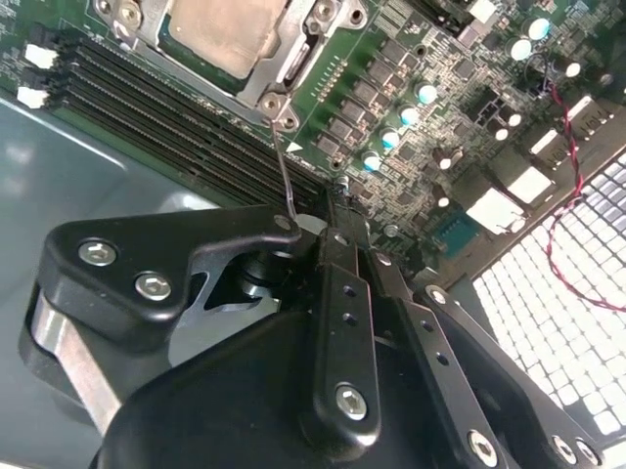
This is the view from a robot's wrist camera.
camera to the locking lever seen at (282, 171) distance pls It's roughly 20.2cm from the lens.
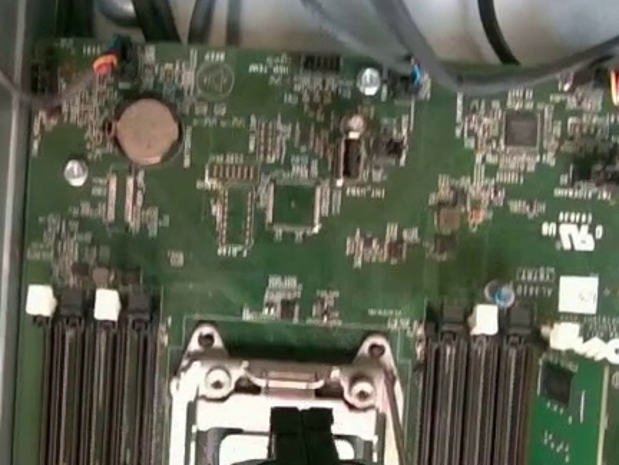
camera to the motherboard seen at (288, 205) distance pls It's roughly 18.7cm from the lens.
